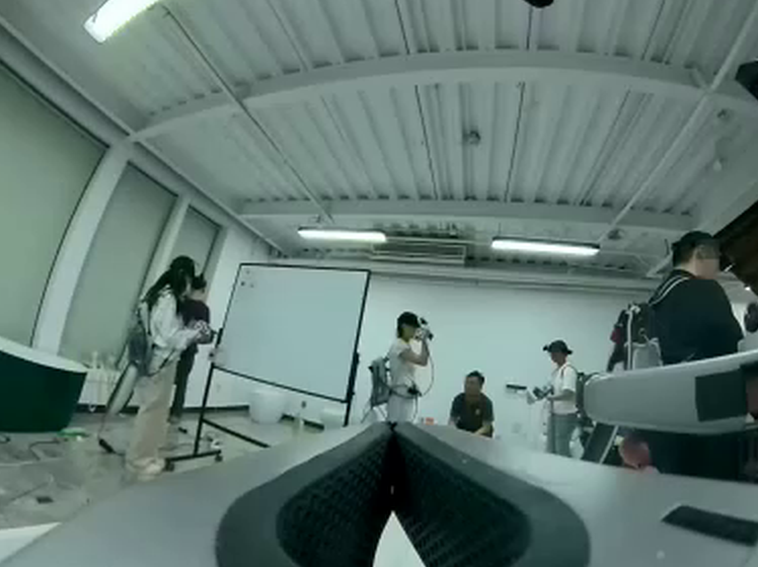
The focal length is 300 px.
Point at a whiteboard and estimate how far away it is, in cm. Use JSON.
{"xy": [294, 333], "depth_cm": 266.1}
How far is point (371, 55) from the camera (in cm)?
236.2
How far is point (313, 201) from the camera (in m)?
4.459
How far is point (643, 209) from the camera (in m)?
3.721
